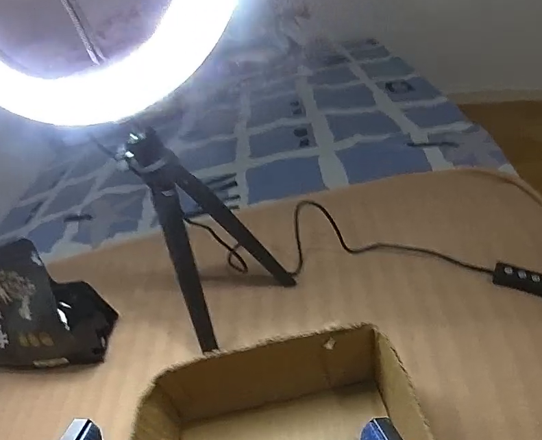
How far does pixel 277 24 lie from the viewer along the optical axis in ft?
3.145

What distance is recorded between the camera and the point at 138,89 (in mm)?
270

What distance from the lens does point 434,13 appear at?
134.2 cm

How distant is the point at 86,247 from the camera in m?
0.591

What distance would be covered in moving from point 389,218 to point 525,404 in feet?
0.843

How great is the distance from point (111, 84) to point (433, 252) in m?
0.321

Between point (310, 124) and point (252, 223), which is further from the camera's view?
point (310, 124)

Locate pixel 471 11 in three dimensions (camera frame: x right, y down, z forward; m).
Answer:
(0.752, -0.821, 1.322)

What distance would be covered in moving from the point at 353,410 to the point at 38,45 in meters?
0.351

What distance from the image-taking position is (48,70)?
0.269 metres

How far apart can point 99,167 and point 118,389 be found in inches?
25.94

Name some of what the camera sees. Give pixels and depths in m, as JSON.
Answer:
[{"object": "cardboard box", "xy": [403, 398], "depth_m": 0.229}]

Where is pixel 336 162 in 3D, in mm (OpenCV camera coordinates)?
(97, -88, 625)

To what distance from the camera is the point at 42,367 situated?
38.1 centimetres

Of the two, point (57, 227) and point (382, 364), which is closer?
point (382, 364)

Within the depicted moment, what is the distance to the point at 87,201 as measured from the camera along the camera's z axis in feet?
2.426

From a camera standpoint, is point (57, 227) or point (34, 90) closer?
point (34, 90)

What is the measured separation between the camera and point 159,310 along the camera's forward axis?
0.425 m
